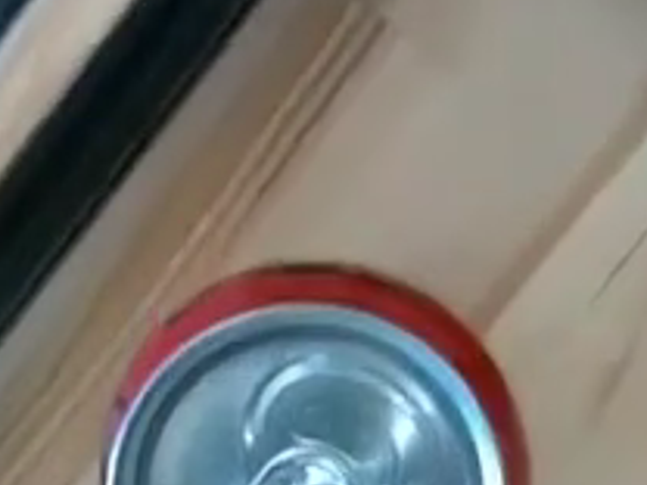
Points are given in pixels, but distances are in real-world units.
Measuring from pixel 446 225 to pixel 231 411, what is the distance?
130 millimetres

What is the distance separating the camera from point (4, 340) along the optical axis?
0.252m

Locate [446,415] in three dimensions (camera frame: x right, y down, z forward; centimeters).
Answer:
(1.5, 2.2, 12.5)

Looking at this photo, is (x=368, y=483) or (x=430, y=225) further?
(x=430, y=225)

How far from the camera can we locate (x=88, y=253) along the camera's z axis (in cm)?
25.2

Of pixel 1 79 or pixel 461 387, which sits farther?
pixel 1 79

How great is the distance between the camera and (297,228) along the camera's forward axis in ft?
0.818

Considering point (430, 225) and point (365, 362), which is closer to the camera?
point (365, 362)

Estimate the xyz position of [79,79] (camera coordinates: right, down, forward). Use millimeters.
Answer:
(-55, -36, 237)

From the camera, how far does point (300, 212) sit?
9.82 inches

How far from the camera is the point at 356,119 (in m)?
0.249

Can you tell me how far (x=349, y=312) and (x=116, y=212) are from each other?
0.135 m

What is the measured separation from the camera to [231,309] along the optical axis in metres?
0.133

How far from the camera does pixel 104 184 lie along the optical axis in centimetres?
24.4

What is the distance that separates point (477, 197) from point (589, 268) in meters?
0.033

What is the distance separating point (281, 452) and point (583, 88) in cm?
15.3

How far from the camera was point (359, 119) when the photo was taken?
9.80 inches

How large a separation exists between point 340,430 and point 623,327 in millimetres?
140

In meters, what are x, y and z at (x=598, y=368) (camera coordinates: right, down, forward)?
(0.068, 0.031, 0.245)

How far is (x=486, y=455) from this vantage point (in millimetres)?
124

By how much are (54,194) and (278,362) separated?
5.05 inches
